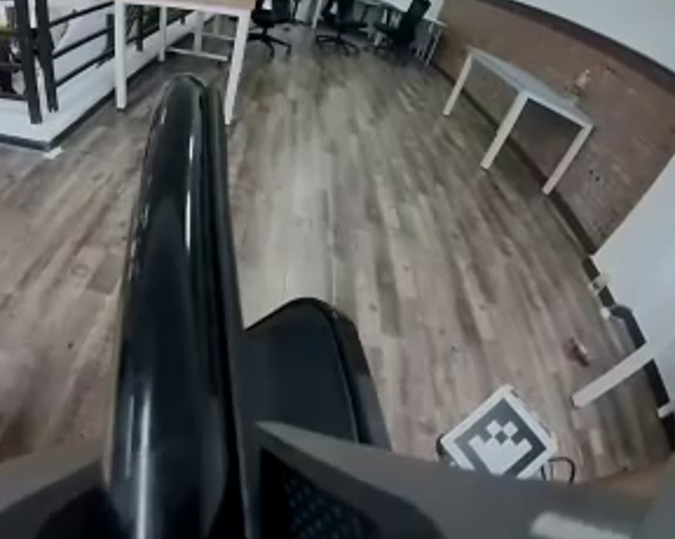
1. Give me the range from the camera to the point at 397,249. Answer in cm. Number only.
181
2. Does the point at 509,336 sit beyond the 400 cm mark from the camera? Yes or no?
No.
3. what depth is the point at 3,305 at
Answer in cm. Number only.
80
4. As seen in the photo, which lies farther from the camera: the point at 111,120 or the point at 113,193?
point at 111,120
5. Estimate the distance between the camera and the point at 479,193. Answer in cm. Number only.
267
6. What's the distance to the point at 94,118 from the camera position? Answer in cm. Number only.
166
